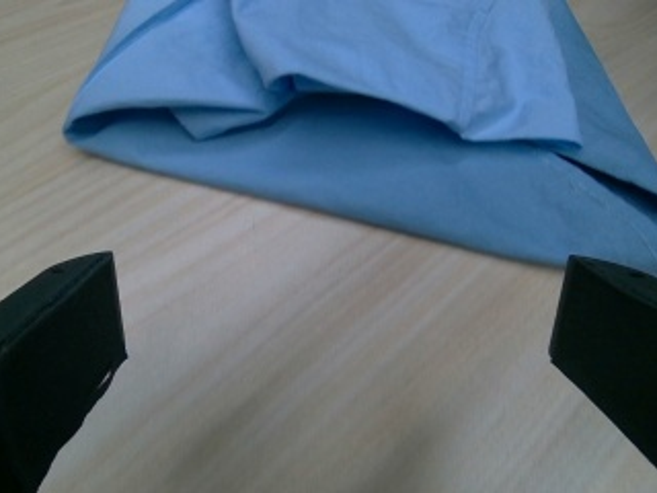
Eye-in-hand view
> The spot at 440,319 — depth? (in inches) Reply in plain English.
The z-distance from the camera to the spot at 440,319 is 5.7 inches.
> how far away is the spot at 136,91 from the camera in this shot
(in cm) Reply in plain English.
The spot at 136,91 sits 16.3 centimeters from the camera.
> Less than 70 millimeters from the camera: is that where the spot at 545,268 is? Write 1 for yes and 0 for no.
0
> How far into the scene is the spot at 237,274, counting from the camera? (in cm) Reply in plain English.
The z-distance from the camera to the spot at 237,274 is 14.5 centimeters.
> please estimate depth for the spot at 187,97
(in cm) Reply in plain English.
Along the camera's viewing axis, the spot at 187,97 is 16.5 centimeters out.
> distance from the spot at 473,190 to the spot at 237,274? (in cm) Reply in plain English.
From the spot at 473,190 to the spot at 237,274 it is 9.3 centimeters.
